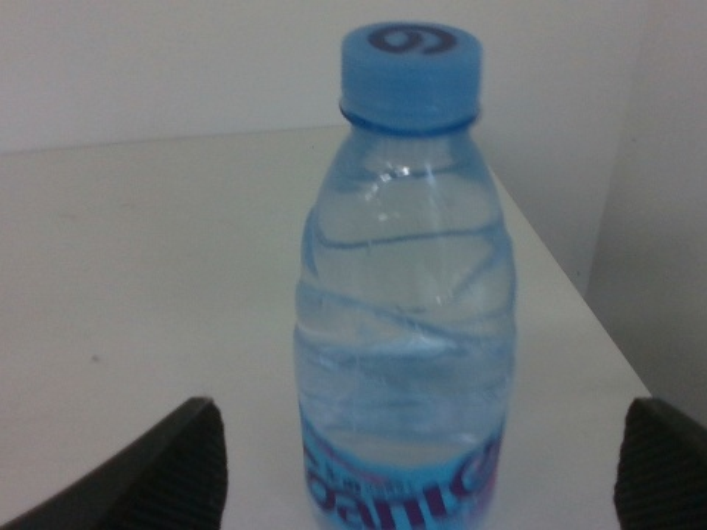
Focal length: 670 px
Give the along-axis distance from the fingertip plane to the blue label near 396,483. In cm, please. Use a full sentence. Counting only the direction the gripper points, the blue label near 396,483 is ahead of the jaw tips by 5.3 cm.
